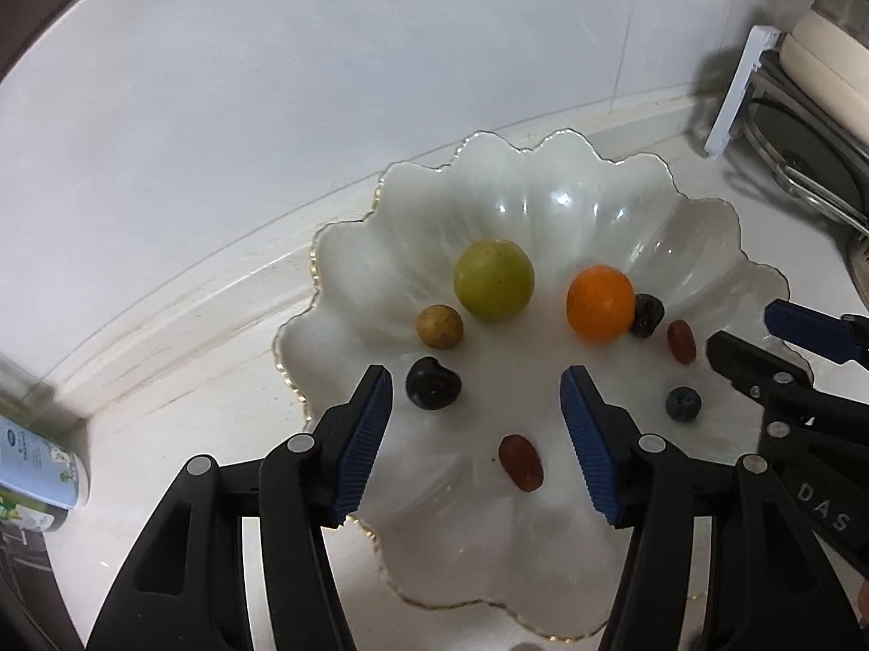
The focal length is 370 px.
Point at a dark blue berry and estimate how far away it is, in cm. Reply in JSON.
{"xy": [435, 386], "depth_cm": 18.8}
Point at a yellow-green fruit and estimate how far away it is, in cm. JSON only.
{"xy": [495, 270], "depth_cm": 20.6}
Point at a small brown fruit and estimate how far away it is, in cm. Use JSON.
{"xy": [438, 322], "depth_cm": 20.9}
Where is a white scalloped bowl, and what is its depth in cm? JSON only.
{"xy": [461, 536], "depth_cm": 14.3}
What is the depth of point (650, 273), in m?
0.236
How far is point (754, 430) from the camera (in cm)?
15.0
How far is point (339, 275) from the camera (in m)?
0.195
